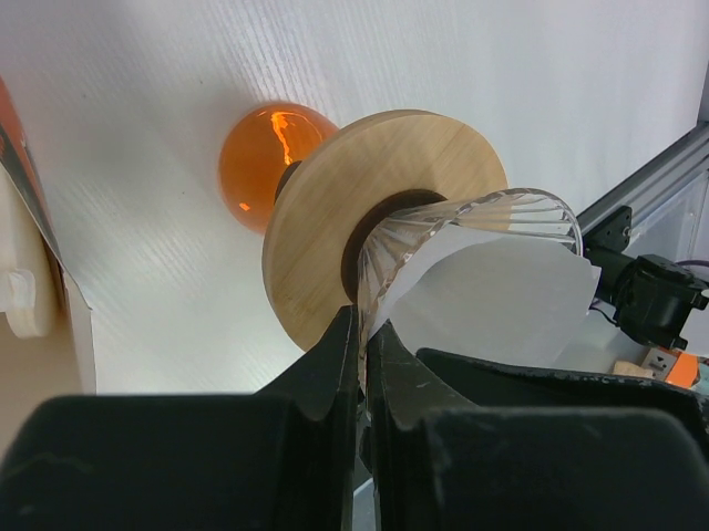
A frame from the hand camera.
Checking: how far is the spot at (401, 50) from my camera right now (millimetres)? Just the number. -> 306
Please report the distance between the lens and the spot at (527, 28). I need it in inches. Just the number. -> 14.2
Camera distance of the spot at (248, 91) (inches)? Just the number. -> 10.3
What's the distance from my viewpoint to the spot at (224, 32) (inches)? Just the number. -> 9.6
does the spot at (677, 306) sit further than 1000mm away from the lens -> no
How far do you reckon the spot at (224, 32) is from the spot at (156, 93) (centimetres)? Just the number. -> 5.1
